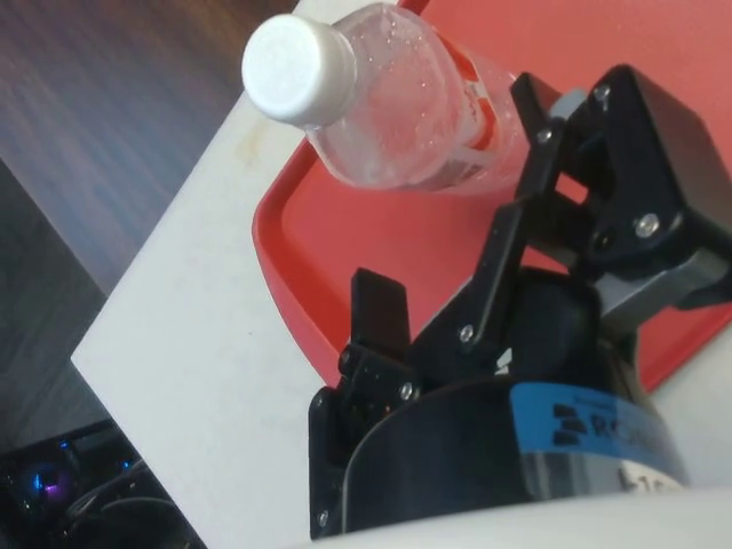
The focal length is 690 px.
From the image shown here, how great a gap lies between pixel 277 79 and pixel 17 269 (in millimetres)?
1921

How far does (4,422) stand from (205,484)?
1723 mm

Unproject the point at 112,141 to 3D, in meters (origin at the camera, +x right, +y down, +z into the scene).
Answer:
(-0.219, -0.125, 0.600)

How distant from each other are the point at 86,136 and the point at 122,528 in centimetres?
99.7

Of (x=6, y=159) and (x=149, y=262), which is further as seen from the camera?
(x=6, y=159)

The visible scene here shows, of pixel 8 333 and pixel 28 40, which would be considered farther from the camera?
pixel 8 333

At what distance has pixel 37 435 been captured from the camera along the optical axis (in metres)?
1.93

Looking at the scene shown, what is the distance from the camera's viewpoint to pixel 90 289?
1.76 m

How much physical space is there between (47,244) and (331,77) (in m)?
1.81

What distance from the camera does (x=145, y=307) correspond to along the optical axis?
0.57m

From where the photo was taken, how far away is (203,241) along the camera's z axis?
0.54m

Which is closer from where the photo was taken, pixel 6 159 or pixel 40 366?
pixel 6 159

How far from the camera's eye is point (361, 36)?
23.6 cm

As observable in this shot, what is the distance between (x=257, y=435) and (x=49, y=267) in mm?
1507

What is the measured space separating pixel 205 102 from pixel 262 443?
0.27 m

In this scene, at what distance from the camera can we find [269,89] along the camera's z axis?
0.22 meters

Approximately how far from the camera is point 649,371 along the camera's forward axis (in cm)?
38.9

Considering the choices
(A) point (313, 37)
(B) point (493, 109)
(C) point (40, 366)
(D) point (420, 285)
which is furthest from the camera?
(C) point (40, 366)

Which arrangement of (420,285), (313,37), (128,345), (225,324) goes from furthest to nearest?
(128,345), (225,324), (420,285), (313,37)

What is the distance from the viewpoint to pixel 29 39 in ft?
2.10

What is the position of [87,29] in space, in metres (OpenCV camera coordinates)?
(-0.242, -0.222, 0.604)

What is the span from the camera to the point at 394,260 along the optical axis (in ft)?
1.51

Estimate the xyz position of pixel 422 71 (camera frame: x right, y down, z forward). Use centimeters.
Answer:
(1.9, -7.7, 24.8)
